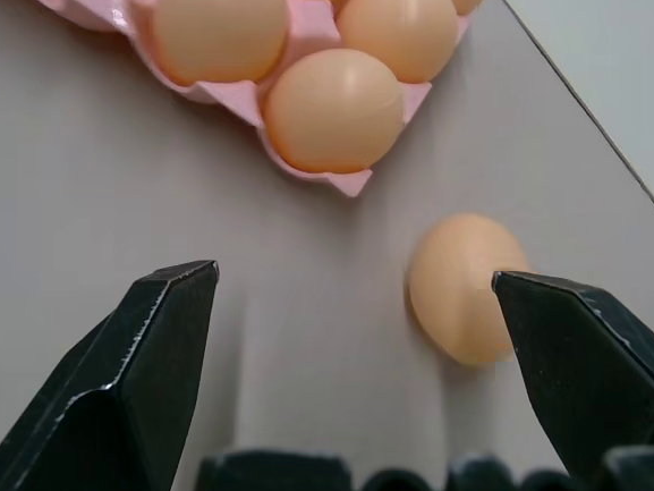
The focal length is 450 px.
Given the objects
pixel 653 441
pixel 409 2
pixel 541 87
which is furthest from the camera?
pixel 541 87

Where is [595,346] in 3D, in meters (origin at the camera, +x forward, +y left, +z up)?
(0.068, -0.042, -0.016)

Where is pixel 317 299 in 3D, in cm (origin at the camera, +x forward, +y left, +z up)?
(14.2, 0.3, -1.7)

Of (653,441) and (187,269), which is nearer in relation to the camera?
(653,441)

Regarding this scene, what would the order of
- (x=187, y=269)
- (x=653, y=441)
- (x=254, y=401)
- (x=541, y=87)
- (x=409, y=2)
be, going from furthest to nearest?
(x=541, y=87)
(x=409, y=2)
(x=254, y=401)
(x=187, y=269)
(x=653, y=441)

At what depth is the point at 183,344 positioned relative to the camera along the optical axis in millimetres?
77

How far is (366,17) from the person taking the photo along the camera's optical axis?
5.97 inches

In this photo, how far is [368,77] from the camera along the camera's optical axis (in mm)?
134

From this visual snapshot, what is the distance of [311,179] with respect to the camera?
5.68 inches

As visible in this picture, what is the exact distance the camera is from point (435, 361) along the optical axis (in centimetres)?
14.5

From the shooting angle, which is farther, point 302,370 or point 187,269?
point 302,370

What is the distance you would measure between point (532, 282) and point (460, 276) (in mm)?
45

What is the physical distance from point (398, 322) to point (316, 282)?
3.0cm

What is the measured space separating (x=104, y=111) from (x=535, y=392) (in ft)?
0.496

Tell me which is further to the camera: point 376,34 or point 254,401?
point 376,34

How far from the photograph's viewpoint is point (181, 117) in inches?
6.17

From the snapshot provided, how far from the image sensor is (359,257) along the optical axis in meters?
0.152

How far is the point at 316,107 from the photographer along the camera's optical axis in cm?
13.2

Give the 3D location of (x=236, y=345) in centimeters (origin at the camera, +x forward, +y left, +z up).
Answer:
(13.0, 2.6, -2.9)

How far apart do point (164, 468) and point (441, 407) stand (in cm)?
9.6

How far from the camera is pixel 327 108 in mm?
131

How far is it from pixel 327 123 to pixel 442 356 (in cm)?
8.3

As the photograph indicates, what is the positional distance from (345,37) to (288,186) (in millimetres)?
55
